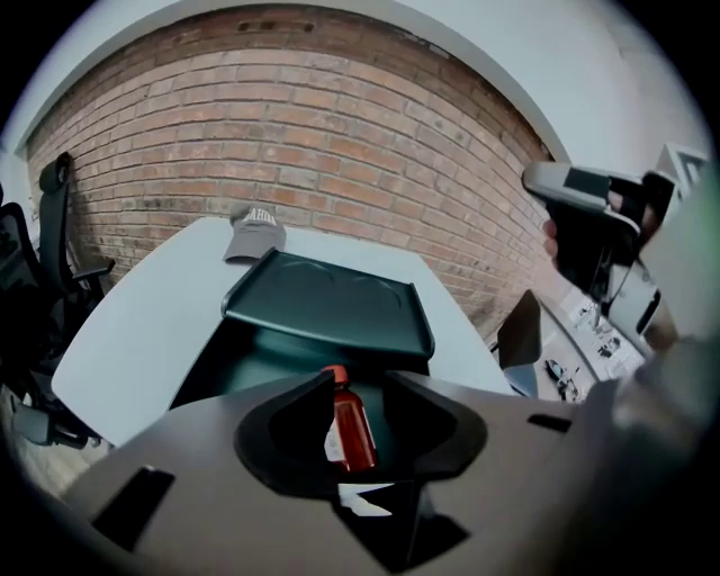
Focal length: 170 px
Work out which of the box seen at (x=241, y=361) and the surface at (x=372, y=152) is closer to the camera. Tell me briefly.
The box seen at (x=241, y=361) is nearer the lens.
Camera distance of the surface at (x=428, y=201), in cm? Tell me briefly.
53.5cm from the camera.
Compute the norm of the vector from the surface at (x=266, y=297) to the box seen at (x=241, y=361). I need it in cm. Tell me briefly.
They're about 9.2cm apart.
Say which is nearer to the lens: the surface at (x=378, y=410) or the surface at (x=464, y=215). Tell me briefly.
The surface at (x=378, y=410) is closer.
